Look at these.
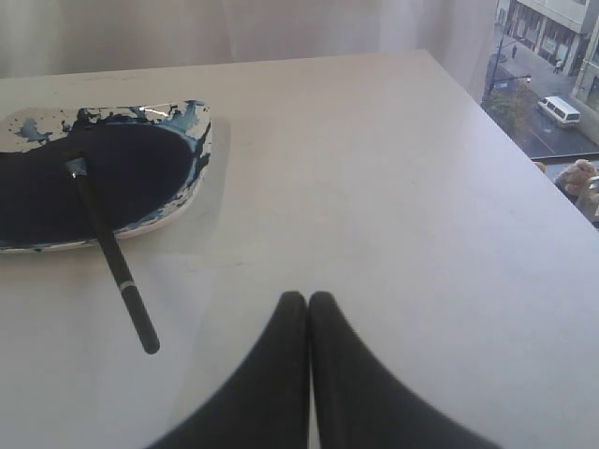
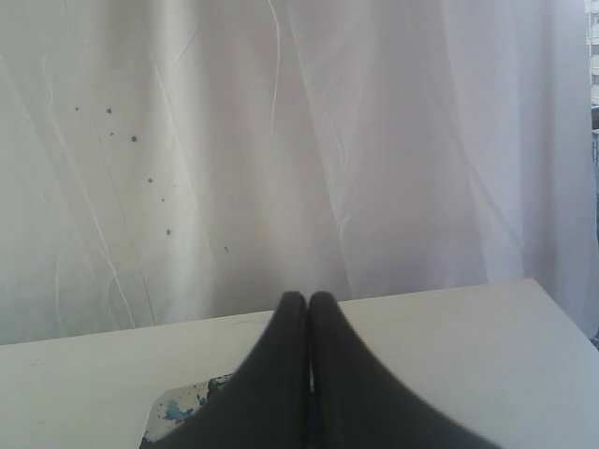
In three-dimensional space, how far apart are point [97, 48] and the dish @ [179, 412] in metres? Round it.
Just about 0.62 meters.
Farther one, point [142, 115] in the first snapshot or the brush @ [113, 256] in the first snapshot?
The more distant is point [142, 115] in the first snapshot.
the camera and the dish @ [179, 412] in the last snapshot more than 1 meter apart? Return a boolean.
false
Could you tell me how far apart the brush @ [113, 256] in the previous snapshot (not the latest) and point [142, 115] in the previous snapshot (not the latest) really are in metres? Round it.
About 0.26 meters, straight-line.
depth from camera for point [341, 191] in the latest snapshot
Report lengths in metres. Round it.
It's 0.83 meters away.
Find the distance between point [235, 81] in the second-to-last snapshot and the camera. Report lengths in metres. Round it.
It's roughly 0.64 meters from the lens.
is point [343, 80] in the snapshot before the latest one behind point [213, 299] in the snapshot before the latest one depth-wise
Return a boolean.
true
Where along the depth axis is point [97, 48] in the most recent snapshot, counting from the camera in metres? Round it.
I'd say 0.82 meters.
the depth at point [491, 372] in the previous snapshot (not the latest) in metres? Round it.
0.27 meters, roughly.
